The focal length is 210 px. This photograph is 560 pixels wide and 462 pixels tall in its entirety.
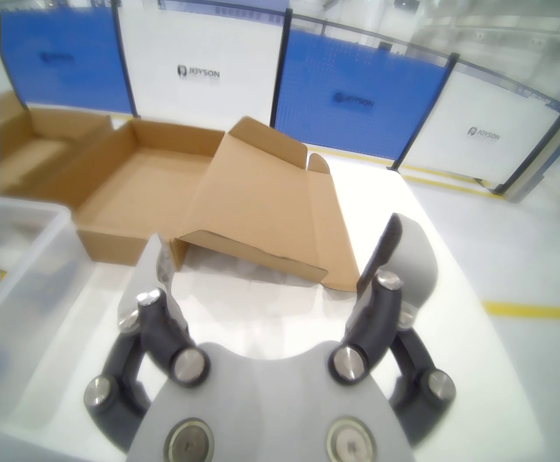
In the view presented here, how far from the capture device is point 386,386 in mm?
224

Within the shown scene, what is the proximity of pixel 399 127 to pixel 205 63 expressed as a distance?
206.6 centimetres

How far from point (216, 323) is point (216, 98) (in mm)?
2363

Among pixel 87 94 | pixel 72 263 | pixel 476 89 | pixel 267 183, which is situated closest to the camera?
pixel 72 263

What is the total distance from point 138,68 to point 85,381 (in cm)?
264.5

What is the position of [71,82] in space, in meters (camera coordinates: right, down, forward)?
(-2.138, -1.475, 2.019)

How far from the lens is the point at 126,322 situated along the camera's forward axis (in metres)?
0.076

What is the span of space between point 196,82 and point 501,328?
3161 millimetres

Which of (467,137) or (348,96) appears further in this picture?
(467,137)

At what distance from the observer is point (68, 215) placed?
0.212 metres

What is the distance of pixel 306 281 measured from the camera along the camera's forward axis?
12.16 inches

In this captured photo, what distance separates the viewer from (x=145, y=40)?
1774 millimetres

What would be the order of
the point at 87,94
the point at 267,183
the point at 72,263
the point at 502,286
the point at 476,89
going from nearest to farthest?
the point at 72,263
the point at 267,183
the point at 502,286
the point at 476,89
the point at 87,94

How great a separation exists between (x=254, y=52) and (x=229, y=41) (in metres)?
0.231

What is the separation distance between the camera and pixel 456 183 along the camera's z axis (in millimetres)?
2578

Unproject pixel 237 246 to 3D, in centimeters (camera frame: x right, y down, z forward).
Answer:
(-4.5, 2.7, 24.7)

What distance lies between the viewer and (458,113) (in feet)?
6.814

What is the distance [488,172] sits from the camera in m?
2.524

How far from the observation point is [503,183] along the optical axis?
2619 mm

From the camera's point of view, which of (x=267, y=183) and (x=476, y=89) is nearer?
(x=267, y=183)

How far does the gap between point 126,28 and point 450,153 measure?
3595mm

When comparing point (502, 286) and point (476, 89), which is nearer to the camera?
point (502, 286)

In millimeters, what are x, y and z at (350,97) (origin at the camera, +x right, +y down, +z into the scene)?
(733, -1231, 2016)
